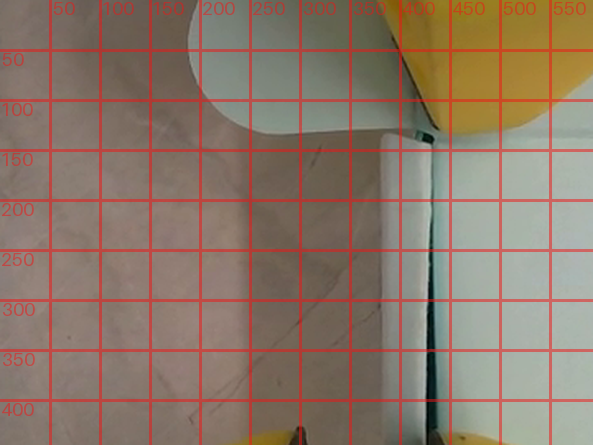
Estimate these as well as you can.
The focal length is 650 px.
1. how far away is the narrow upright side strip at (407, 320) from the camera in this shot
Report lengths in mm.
96 mm
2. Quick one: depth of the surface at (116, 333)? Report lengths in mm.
138 mm
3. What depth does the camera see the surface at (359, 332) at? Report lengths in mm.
134 mm
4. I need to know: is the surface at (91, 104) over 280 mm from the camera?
no
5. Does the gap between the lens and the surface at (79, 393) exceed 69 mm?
yes
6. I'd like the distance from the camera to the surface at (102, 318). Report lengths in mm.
138 mm
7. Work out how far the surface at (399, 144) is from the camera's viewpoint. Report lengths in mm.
94 mm
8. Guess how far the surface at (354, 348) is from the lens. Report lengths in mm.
134 mm
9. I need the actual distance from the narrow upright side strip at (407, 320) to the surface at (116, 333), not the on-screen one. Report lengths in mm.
68 mm
